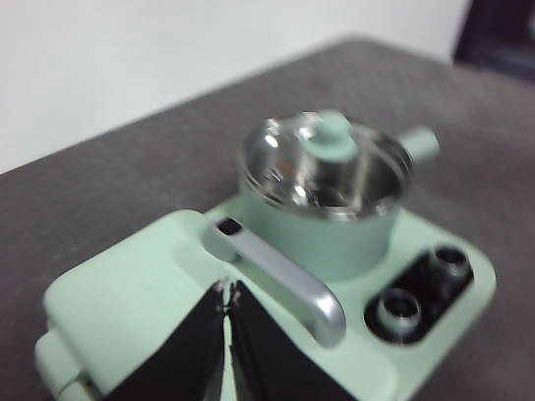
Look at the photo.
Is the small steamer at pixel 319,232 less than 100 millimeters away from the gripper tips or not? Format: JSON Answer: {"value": false}
